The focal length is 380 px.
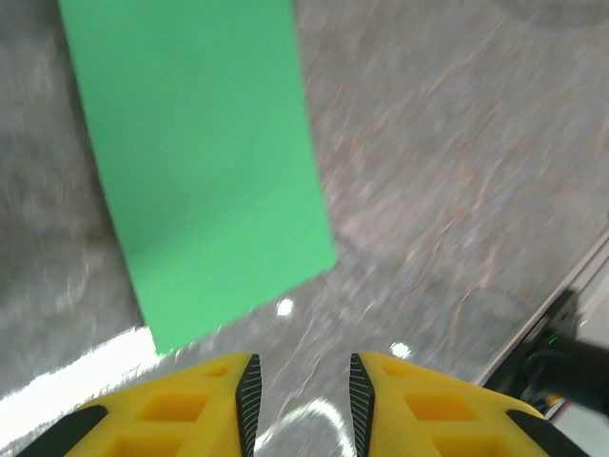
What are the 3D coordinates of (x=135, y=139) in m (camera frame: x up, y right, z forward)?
(0.031, -0.057, 0.130)

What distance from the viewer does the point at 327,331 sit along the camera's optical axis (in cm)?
19.9

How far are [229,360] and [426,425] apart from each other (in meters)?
0.044

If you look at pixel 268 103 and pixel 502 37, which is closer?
pixel 268 103

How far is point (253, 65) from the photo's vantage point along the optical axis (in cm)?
15.4

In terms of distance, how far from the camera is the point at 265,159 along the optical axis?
16.2 centimetres

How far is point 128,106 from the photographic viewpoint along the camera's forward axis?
5.01 inches

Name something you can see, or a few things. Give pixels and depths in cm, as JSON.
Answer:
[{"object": "paper", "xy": [200, 162], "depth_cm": 14.5}]

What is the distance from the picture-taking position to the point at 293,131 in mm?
170

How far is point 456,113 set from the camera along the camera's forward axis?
0.816 ft

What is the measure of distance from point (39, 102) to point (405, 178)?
181 mm

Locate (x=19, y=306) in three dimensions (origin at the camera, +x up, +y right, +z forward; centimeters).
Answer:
(-2.4, -8.7, 11.5)

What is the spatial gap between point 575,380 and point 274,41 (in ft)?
1.227

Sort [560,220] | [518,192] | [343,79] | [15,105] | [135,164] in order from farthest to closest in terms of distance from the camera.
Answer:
[560,220]
[518,192]
[343,79]
[135,164]
[15,105]

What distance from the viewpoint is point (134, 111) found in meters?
0.128

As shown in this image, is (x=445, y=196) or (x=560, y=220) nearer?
(x=445, y=196)

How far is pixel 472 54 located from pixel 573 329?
363 mm

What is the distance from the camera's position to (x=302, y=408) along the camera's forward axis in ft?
0.636
